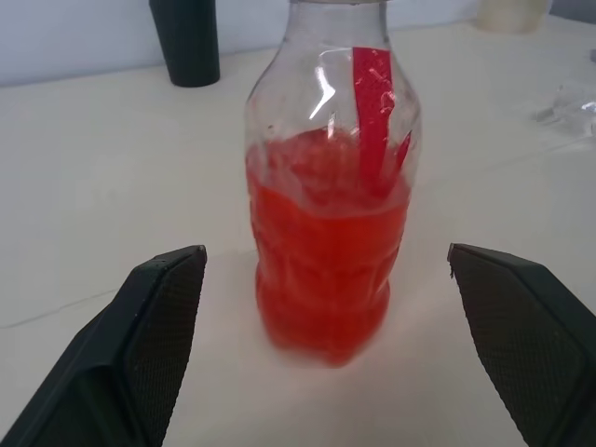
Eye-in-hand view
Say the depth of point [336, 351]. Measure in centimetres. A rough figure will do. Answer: Roughly 17 cm
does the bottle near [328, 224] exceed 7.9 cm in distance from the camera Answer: Yep
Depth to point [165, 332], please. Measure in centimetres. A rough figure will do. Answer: Roughly 7 cm
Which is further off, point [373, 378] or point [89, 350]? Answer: Point [373, 378]
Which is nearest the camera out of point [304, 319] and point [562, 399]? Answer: Point [562, 399]
